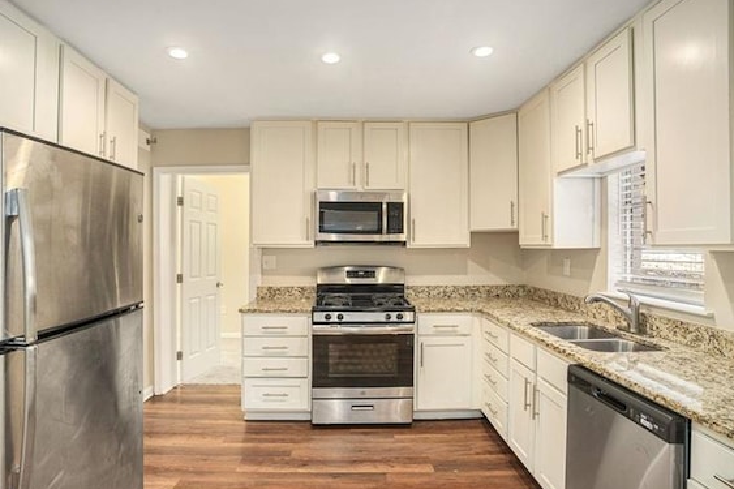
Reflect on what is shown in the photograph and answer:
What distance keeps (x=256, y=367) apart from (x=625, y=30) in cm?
303

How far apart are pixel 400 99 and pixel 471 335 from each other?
183cm

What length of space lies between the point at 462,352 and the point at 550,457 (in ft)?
3.60

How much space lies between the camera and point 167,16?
5.94 feet

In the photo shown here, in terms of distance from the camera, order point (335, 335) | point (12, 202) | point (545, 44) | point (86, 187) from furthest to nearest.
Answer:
point (335, 335), point (545, 44), point (86, 187), point (12, 202)

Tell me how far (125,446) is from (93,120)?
5.74 feet

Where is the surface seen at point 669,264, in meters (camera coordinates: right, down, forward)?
(1.60, 0.10, 2.22)

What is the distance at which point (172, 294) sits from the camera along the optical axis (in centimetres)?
368

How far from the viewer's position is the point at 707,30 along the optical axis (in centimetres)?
149

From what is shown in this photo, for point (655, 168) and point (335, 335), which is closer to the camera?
point (655, 168)

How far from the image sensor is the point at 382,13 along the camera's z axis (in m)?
1.82

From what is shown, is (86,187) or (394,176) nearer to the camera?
(86,187)

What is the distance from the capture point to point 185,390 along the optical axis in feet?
12.2

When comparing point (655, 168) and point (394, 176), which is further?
point (394, 176)

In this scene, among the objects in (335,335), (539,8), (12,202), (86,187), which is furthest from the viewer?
(335,335)

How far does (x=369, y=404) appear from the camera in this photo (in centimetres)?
303

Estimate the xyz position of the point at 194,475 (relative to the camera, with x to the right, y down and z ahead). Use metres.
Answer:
(-1.03, 1.37, 2.39)

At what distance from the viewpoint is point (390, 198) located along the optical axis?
3.35 m

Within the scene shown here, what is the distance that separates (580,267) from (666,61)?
153 centimetres

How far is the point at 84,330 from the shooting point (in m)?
1.49

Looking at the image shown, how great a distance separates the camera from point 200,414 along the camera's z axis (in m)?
3.24

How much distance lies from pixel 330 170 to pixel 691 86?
234cm

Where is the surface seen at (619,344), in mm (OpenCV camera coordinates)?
(1310, 521, 2167)
